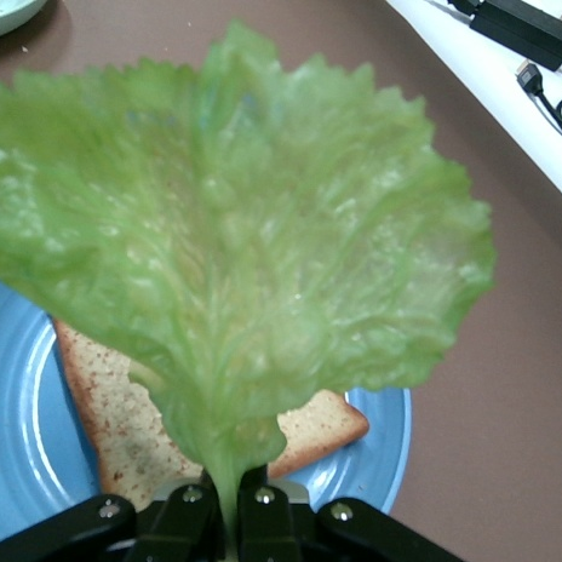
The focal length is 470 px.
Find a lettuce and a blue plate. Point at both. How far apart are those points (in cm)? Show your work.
Lettuce: pixel (258, 229), depth: about 12.2 cm
Blue plate: pixel (16, 453), depth: about 18.3 cm
Difference across the image: about 12.6 cm
Depth difference = 18.3 - 12.2 = 6.1 cm
Distance = sqrt(difference across the image^2 + depth difference^2) = sqrt(12.6^2 + 6.1^2) = 14.0 cm
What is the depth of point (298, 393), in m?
0.143
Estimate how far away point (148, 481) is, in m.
0.177
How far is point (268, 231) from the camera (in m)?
0.123
